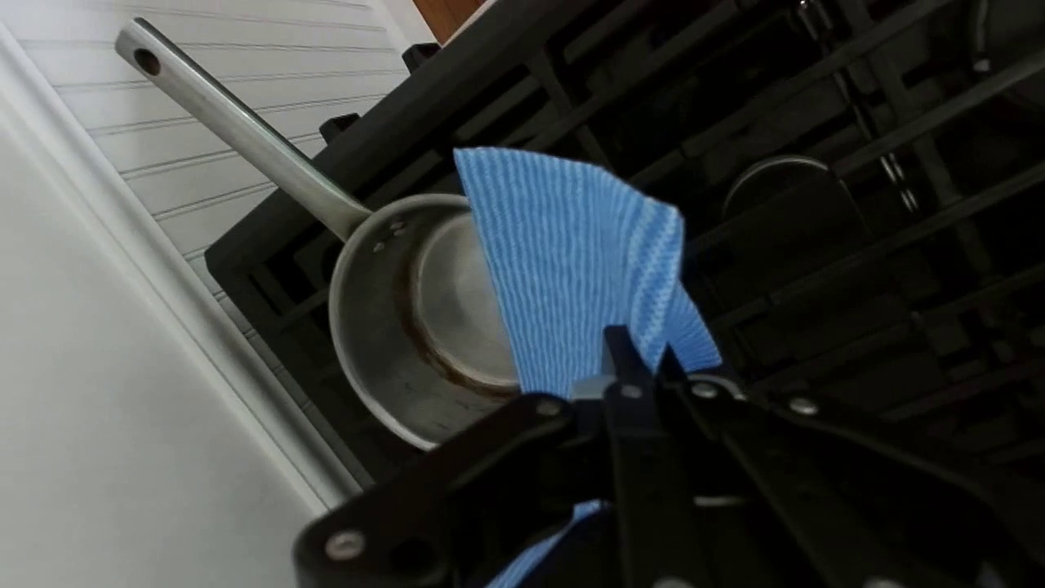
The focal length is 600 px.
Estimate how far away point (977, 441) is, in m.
0.365
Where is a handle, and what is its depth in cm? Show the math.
Pixel: (243, 131)
Edges: (227, 144), (254, 111)
Apparent size = √((254 - 227)² + (144 - 111)²) = 43 px
True size ≈ 2.3 cm
Distance = focal length × true size / apparent size = 600 × 2.3 / 43 = 32.1 cm
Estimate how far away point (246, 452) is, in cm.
52.8
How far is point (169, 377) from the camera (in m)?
0.505
